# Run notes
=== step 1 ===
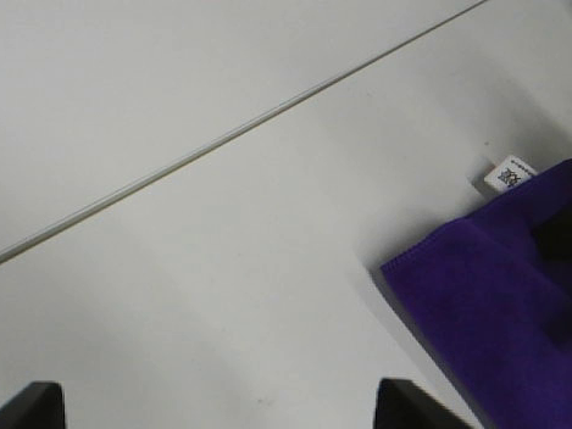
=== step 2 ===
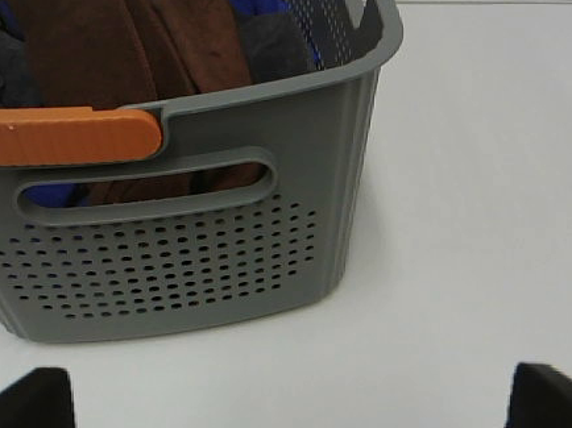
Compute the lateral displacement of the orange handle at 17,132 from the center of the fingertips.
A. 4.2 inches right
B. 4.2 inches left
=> B
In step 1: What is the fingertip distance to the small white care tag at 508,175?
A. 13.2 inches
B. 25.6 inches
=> A
